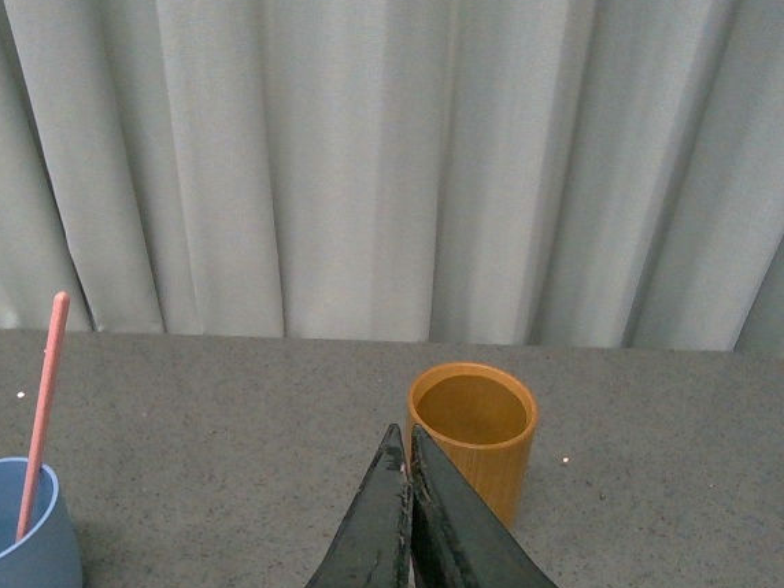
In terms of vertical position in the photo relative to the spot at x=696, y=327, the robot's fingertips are further down.
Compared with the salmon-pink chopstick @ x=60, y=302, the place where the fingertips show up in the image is lower.
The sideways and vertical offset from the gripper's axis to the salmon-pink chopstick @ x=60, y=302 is 14.4 cm left and 5.4 cm down.
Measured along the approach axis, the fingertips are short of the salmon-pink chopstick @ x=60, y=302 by 15.1 cm.
